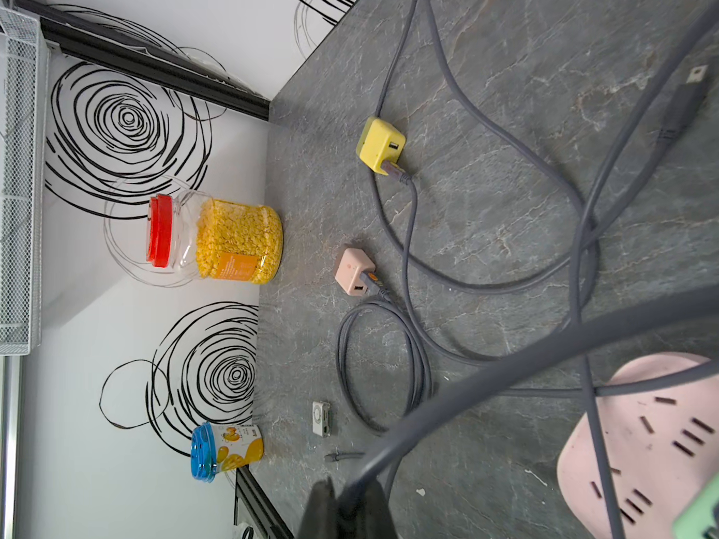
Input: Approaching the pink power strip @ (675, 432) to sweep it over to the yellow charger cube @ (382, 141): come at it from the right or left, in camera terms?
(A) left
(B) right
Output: B
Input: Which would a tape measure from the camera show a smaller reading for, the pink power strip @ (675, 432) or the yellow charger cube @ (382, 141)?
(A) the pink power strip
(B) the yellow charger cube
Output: A
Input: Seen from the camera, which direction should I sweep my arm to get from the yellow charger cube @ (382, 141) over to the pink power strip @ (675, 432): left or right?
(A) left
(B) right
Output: B
